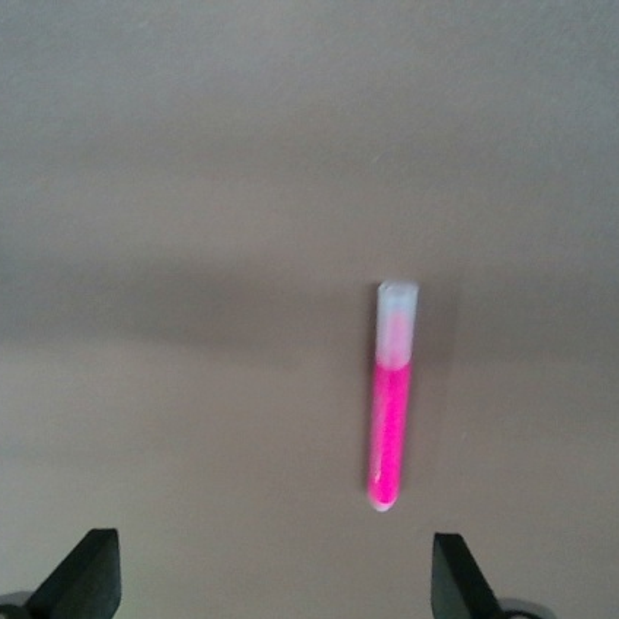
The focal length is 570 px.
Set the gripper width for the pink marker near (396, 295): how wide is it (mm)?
~17 millimetres

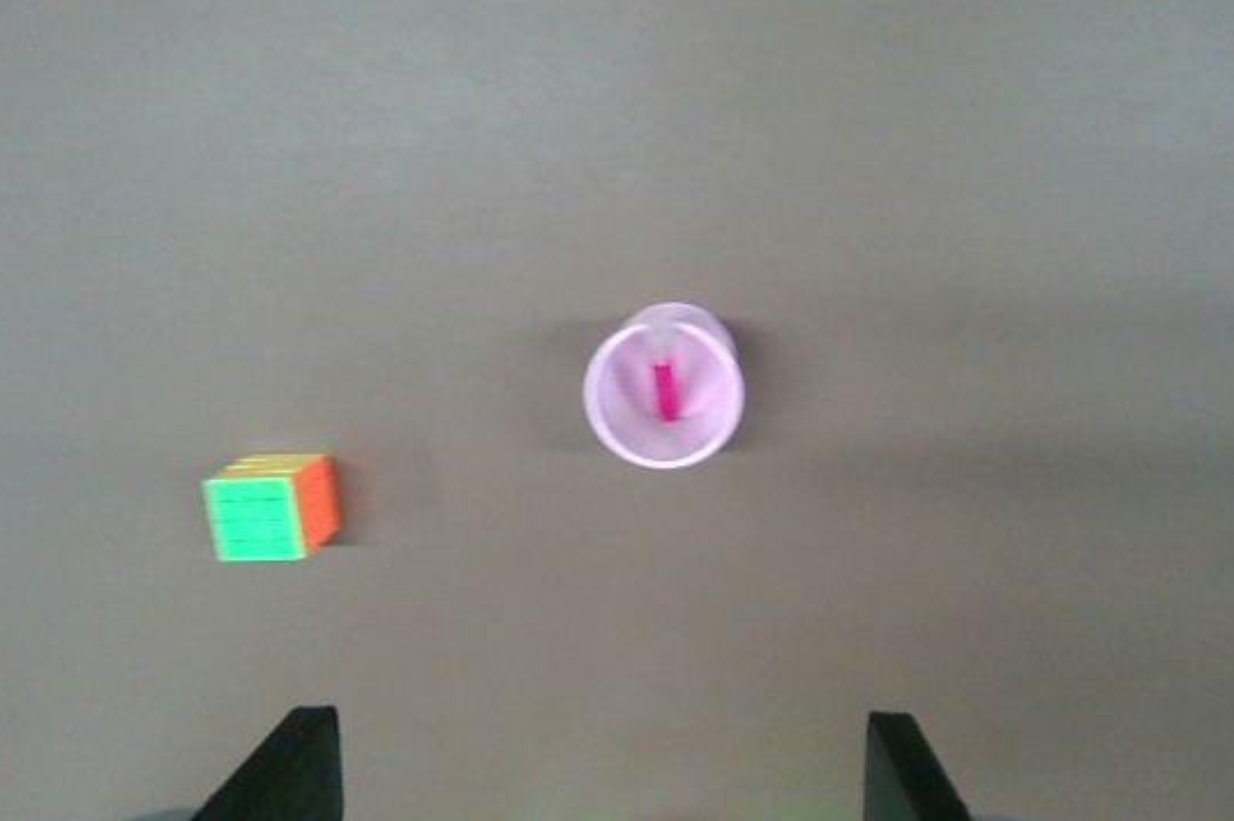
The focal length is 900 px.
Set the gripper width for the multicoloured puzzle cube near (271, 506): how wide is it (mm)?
~85 millimetres

